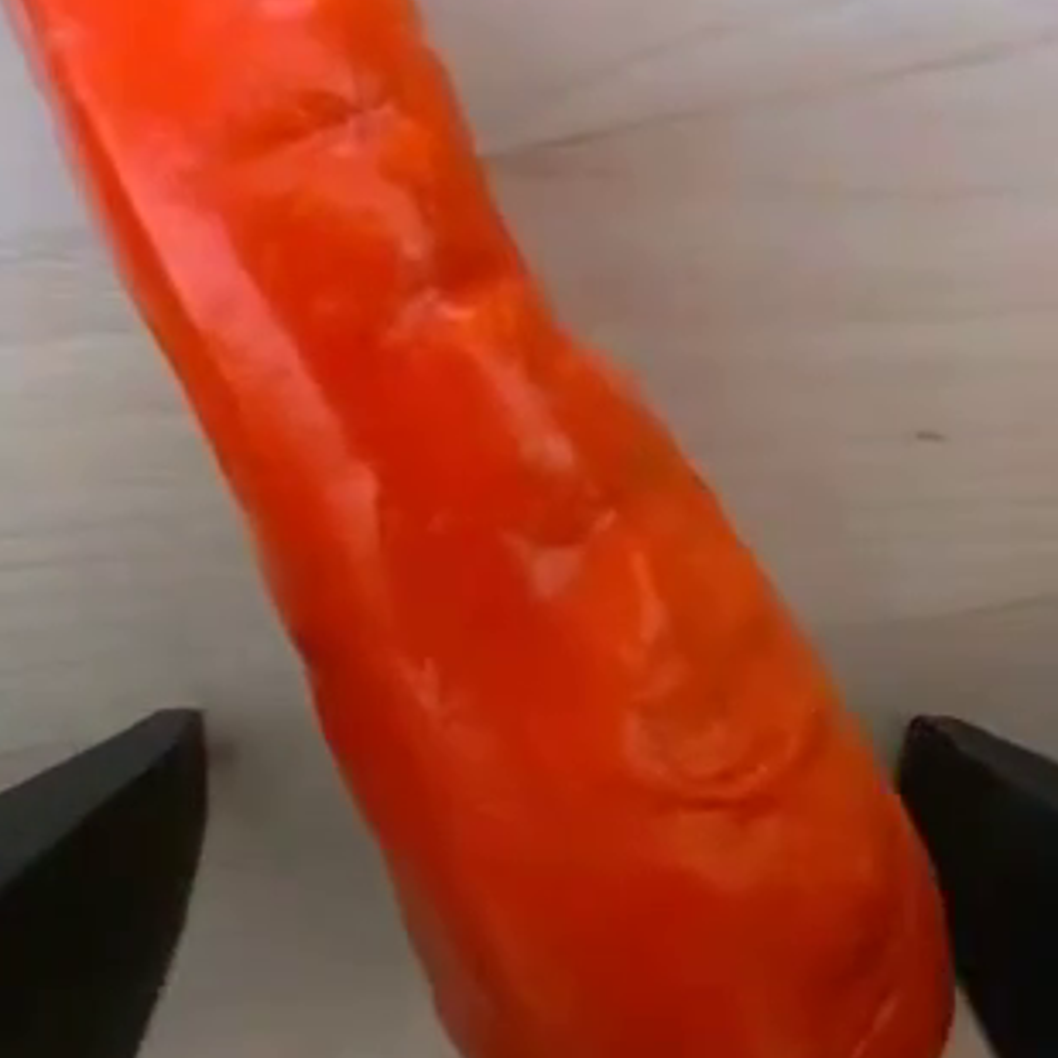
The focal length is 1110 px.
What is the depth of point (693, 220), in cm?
9.7
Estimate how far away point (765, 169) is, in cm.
9.5
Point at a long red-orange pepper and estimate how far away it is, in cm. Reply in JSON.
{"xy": [662, 881], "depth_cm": 7.1}
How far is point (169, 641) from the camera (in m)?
0.12
